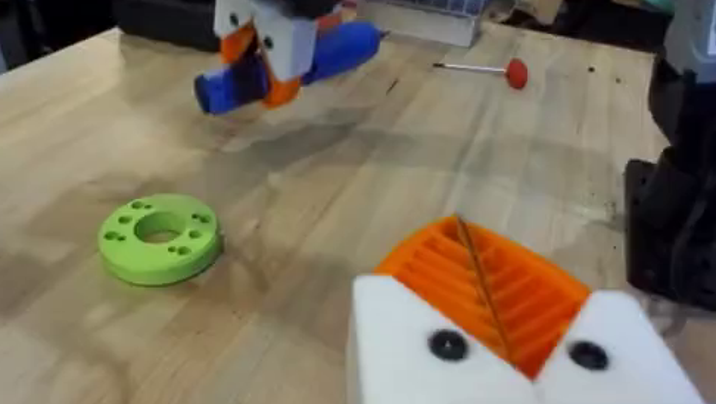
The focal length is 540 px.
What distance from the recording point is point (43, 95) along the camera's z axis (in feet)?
1.934

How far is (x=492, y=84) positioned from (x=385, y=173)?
0.281m

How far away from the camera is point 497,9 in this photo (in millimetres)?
892

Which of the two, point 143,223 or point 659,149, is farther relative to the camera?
point 659,149

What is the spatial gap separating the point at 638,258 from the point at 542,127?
0.240 meters

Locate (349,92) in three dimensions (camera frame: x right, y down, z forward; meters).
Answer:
(-0.011, -0.136, 0.669)

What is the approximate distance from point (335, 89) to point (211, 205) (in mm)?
273

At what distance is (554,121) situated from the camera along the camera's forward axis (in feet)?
2.142

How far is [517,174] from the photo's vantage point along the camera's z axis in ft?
1.798

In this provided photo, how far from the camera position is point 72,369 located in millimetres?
314

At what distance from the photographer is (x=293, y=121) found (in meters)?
0.593

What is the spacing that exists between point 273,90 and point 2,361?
280 millimetres

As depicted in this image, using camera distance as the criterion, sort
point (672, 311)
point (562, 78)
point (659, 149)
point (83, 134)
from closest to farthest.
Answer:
point (672, 311) → point (83, 134) → point (659, 149) → point (562, 78)

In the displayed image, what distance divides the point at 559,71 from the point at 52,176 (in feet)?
2.180

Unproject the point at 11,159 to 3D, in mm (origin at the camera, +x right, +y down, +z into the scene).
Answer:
(-323, -39, 484)

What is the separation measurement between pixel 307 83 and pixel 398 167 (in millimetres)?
122

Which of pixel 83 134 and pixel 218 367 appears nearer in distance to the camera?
pixel 218 367

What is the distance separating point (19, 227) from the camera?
0.411 metres

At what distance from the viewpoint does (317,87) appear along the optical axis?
669 millimetres

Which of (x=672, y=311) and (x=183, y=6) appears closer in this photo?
(x=672, y=311)

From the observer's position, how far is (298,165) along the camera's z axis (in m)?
0.522

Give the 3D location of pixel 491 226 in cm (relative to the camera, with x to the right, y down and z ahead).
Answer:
(11.6, 2.1, 47.5)

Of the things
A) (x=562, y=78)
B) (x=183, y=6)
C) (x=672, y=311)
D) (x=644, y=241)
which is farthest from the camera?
(x=562, y=78)
